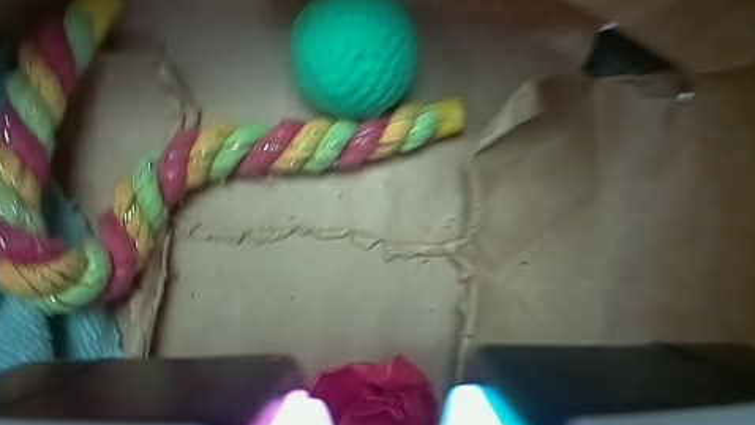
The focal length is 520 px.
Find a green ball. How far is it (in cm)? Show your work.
Pixel: (354, 33)
Opposite edges: (292, 52), (417, 52)
Apparent span = 417 - 292 = 125 px
Physical span ~ 4.0 cm
Depth = focal length * physical span / apparent span = 520 * 4.0 / 125 = 16.6 cm
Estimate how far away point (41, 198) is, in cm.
15.2
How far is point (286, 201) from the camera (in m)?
0.190
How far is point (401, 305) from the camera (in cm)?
19.0
